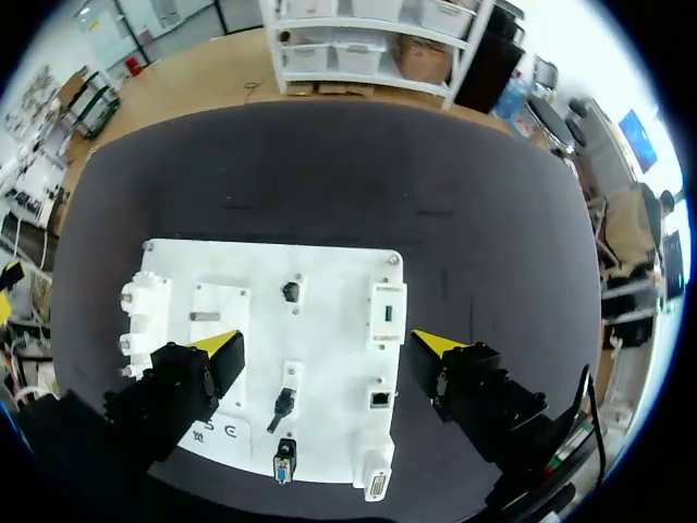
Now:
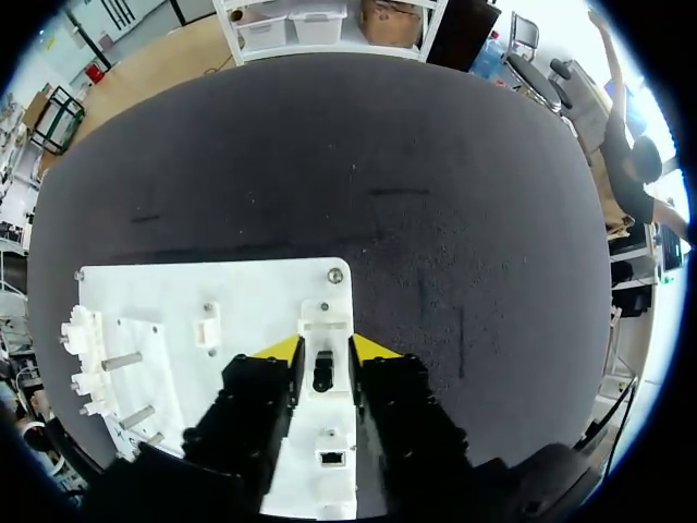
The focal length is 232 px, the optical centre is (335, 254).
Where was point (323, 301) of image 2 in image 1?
[384, 276]
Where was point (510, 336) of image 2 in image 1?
[506, 323]
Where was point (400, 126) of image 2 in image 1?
[436, 168]
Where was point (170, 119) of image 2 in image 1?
[255, 129]
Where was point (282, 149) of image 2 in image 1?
[356, 174]
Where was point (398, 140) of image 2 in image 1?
[434, 177]
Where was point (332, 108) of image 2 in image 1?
[391, 148]
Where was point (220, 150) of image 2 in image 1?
[307, 166]
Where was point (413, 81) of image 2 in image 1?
[447, 132]
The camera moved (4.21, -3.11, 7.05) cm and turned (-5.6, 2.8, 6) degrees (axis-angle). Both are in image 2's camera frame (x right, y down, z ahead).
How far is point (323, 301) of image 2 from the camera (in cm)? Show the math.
Match in image 1: (384, 276)
Lens distortion: small
Without the rotation = (384, 276) rotated by (5.6, -2.8, -6) degrees = (373, 249)
Shift in y = 249 - 301 = -52 px
Pixels from centre = 249 - 254 = -5 px
Depth = (focal length · move down - pixels from centre · move ahead) / shift = (232 · (-3.11) - (-5) · 7.05) / (-52) = (-721.52 - (-35.25)) / (-52) = -686.27 / (-52) = 13.2 cm
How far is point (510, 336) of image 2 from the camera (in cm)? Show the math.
Match in image 1: (506, 323)
Lens distortion: too large to triangulate
Estimated depth ≈ 14.5 cm
